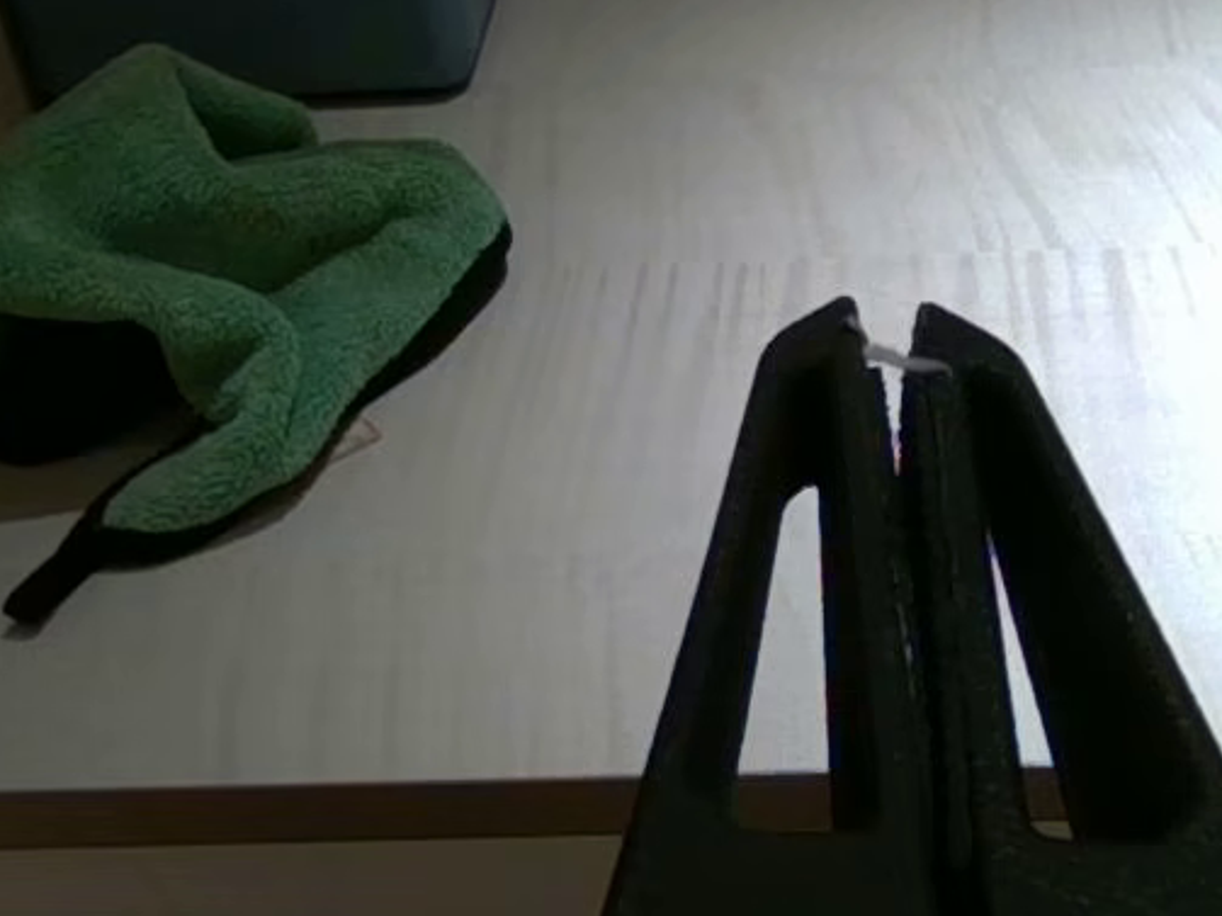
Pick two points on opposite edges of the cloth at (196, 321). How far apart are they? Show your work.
Physical size ≈ 12.1 cm
Endpoints: (54, 106), (299, 476)
Size in pixels = √((299 - 54)² + (476 - 106)²) = 444 px
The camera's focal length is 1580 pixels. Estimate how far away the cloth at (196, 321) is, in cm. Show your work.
Distance from the camera = focal length × physical size / size in pixels = 1580 × 12.1 / 444 = 43.1 cm
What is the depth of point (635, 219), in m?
0.514
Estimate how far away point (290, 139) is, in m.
0.490
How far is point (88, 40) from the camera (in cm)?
56.2
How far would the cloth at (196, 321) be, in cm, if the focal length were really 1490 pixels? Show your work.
Distance from the camera = focal length × physical size / size in pixels = 1490 × 12.1 / 444 = 40.6 cm
